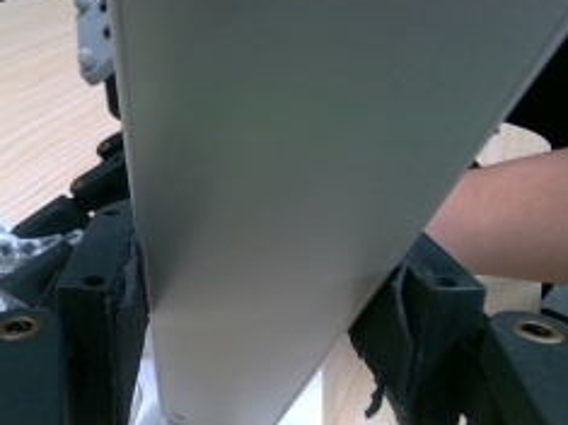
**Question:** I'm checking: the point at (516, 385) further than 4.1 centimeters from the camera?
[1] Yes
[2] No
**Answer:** 1

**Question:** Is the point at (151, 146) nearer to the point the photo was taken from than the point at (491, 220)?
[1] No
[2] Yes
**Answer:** 2

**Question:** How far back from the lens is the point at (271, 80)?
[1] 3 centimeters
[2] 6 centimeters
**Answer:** 2

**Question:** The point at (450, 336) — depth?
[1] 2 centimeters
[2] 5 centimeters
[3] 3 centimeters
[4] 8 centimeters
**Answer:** 4

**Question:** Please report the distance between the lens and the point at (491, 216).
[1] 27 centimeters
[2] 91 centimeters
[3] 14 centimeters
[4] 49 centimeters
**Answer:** 1

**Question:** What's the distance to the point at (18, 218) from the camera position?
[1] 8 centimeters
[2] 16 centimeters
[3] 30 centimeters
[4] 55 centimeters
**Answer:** 3

